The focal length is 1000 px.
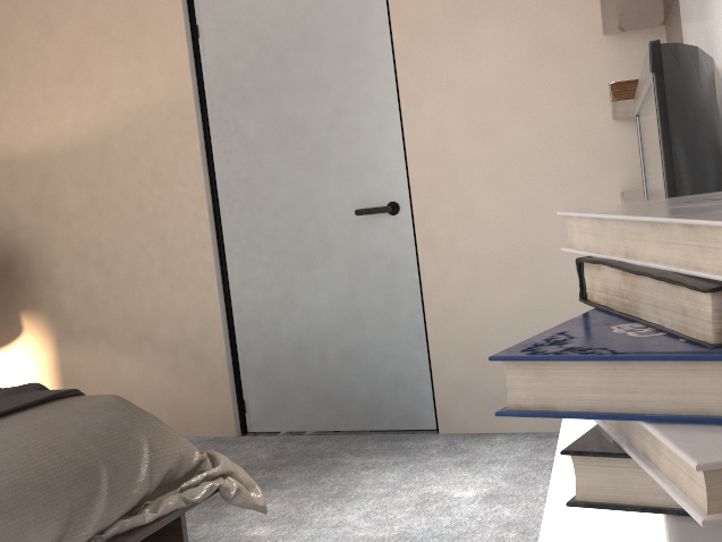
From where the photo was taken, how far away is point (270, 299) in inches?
179

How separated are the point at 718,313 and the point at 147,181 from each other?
4.48 m

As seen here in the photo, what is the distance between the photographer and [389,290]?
431 cm

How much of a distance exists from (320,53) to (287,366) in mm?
1407

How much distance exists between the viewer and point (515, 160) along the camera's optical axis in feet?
12.9

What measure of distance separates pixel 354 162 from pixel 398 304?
25.2 inches

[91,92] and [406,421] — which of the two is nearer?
[406,421]

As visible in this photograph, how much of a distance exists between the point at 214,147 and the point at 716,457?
14.3 ft

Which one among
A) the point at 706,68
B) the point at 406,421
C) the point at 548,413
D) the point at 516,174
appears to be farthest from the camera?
the point at 406,421

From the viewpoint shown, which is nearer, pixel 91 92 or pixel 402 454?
pixel 402 454

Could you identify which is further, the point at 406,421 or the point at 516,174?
the point at 406,421

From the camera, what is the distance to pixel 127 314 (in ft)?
15.9

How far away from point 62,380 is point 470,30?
8.75 feet

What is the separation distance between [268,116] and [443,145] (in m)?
0.86

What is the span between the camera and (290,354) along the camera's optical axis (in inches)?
179

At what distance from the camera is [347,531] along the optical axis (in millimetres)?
3208

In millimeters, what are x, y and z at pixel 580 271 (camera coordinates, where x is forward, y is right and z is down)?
(528, 118, 0)

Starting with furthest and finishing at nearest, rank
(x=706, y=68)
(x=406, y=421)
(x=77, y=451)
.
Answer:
(x=406, y=421), (x=77, y=451), (x=706, y=68)

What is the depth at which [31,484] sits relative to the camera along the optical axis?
2400mm

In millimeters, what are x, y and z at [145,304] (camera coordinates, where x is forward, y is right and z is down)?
(4783, -1013, 154)

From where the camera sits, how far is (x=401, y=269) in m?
4.27

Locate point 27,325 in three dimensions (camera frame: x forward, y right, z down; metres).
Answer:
(5.09, -1.66, 0.27)

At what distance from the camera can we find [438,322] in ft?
13.7
